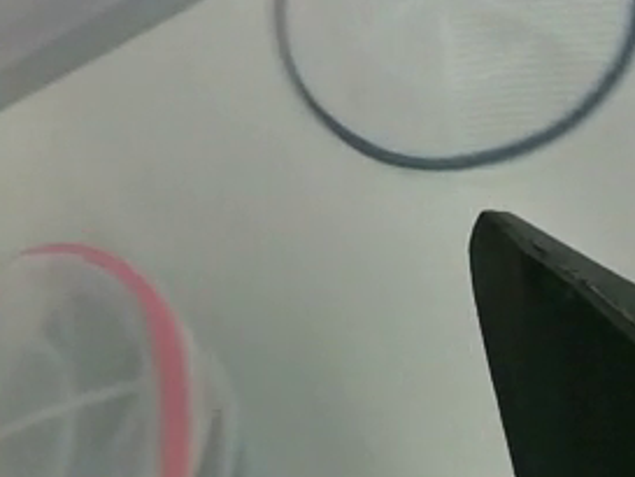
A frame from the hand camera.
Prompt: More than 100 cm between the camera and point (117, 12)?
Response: no

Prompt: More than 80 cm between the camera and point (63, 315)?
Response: no

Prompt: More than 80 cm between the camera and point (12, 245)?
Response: no

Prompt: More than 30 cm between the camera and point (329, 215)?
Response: yes

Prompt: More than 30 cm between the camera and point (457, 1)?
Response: yes

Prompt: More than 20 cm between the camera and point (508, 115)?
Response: yes

